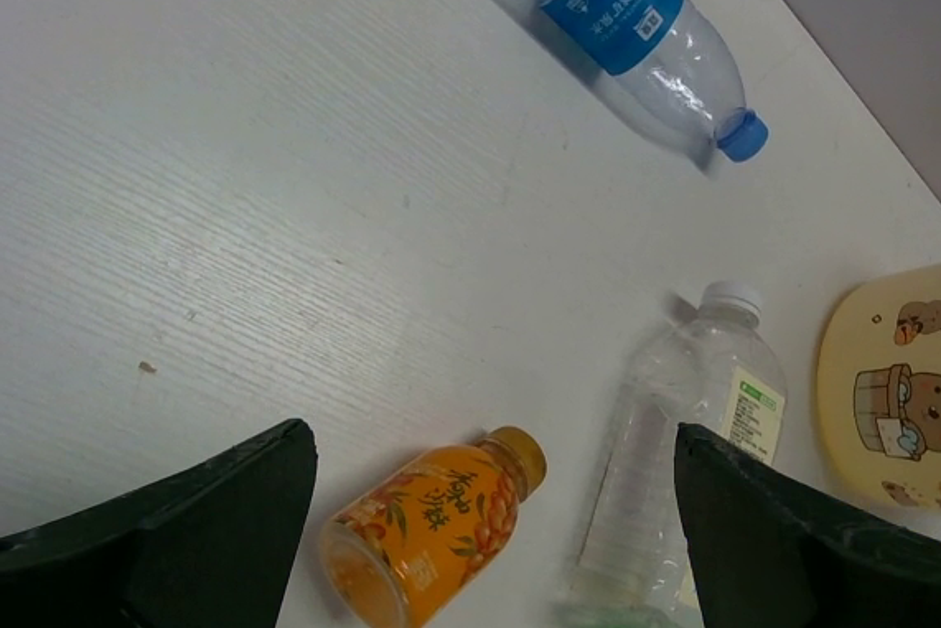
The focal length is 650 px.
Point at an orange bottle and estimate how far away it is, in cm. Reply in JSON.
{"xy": [404, 548], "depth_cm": 27.1}
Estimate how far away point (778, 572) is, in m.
0.09
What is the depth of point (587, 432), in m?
0.41
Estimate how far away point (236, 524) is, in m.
0.11
